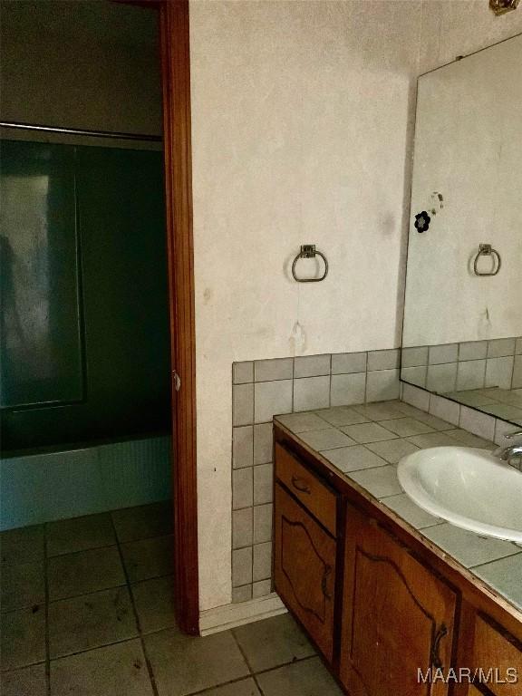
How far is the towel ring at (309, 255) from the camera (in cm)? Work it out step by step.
Opposite edges: (310, 244), (310, 283)
Real size ≈ 13.8 cm
Size in the image = 283 - 244 = 39 px
Focal length ≈ 500 px
Distance from the camera = focal length × real size / size in the image = 500 × 13.8 / 39 = 176.9 cm
